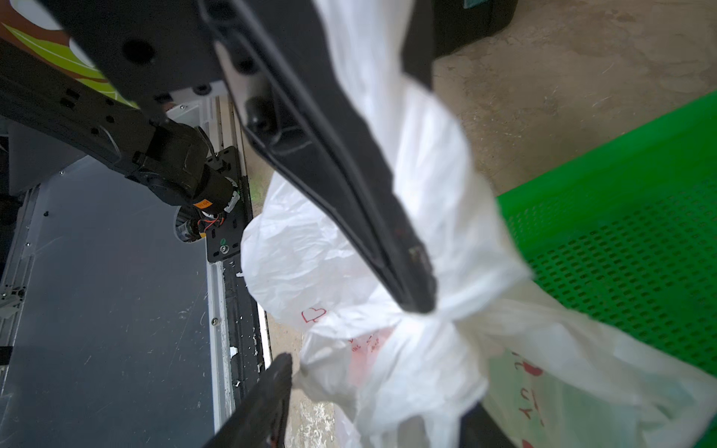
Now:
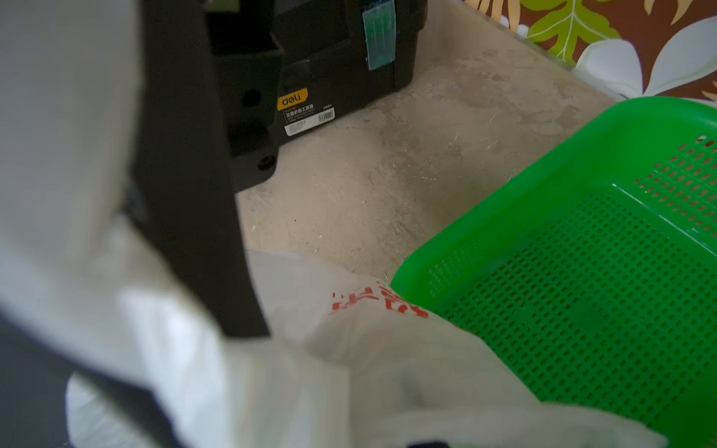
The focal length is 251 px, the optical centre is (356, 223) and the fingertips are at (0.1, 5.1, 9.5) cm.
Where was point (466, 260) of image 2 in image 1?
[543, 220]
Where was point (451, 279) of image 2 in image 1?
[522, 239]
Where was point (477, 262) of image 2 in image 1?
[555, 226]
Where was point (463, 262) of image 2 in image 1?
[539, 223]
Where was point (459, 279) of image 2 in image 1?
[531, 240]
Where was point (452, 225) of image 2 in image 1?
[529, 183]
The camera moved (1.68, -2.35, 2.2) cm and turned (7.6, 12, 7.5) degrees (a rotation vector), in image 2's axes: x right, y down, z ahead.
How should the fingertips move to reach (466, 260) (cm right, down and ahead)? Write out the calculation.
In image 1: (543, 220)
Lens distortion: small, but non-square pixels can throw off triangulation
Depth ≈ 26.4 cm
Right of the camera ≈ 11.5 cm
Down from the camera ≈ 3.6 cm
From the fingertips = (right, down, depth) − fingertips = (11.5, 3.6, 26.4) − (0.1, 5.1, 9.5) = (11.4, -1.5, 16.9) cm
Would the fingertips close on that exact spot? no
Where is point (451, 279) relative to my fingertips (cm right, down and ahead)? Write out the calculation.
In image 1: (522, 239)
Lens distortion: small, but non-square pixels can throw off triangulation
Depth ≈ 27.7 cm
Right of the camera ≈ 10.4 cm
Down from the camera ≈ 5.8 cm
From the fingertips = (right, down, depth) − fingertips = (10.4, 5.8, 27.7) − (0.1, 5.1, 9.5) = (10.3, 0.7, 18.2) cm
Would the fingertips close on that exact spot? no
